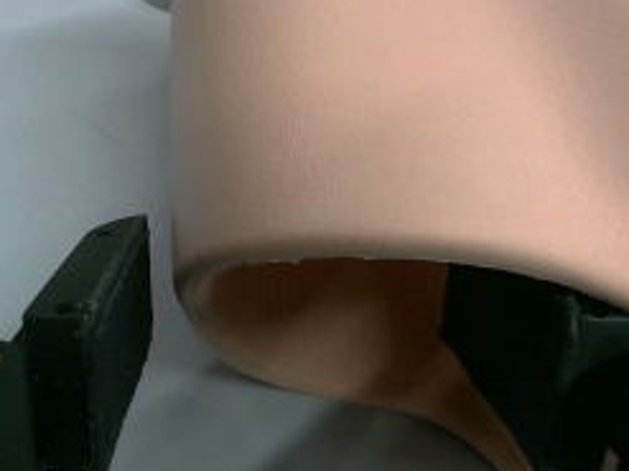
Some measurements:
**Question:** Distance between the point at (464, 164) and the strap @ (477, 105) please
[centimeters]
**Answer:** 0.9 centimeters

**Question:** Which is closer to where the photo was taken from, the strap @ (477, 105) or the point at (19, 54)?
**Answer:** The strap @ (477, 105)

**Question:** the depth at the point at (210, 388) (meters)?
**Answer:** 0.125 meters

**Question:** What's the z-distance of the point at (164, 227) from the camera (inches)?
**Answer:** 5.8 inches

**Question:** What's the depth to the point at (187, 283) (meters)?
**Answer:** 0.073 meters

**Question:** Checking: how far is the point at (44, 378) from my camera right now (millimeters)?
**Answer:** 64 millimeters

